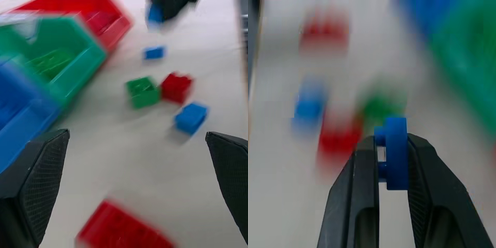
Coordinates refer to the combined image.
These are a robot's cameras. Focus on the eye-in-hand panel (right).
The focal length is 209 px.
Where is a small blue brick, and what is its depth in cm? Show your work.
Position in the image: (396, 152)
Edge pixels: (390, 118), (391, 189)
Apparent span = √((391 − 390)² + (189 − 118)²) = 71 px
Real span ≈ 3.1 cm
Depth = focal length × real span / apparent span = 209 × 3.1 / 71 = 9.1 cm
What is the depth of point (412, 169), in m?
0.08
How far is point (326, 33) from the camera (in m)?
0.23
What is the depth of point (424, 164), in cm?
7.1
